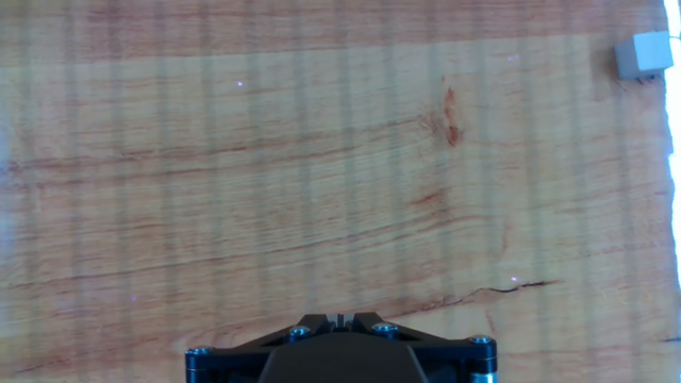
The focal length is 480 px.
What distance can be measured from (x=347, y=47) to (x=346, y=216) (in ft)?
0.491

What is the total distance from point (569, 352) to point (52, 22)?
53.7 centimetres

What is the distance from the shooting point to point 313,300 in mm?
417

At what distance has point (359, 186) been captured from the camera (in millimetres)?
421

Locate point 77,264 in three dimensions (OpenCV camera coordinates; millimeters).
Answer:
(-231, 57, 416)

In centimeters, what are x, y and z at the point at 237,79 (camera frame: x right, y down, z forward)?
(-9.4, -10.5, 42.4)

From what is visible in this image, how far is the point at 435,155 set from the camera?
1.386ft

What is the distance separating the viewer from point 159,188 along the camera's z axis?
0.420 meters

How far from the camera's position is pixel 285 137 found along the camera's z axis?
0.422 meters

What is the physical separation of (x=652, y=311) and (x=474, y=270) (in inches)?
6.26

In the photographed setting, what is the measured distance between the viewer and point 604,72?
425 mm

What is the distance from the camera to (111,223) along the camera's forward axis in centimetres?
41.8

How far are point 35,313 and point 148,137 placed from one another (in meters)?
0.179

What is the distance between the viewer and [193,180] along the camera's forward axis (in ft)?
1.379

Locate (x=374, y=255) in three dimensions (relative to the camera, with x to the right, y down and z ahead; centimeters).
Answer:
(2.6, 5.0, 41.9)

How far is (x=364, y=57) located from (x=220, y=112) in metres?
0.135

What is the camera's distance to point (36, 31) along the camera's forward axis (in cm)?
42.5

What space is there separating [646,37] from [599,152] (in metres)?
0.100
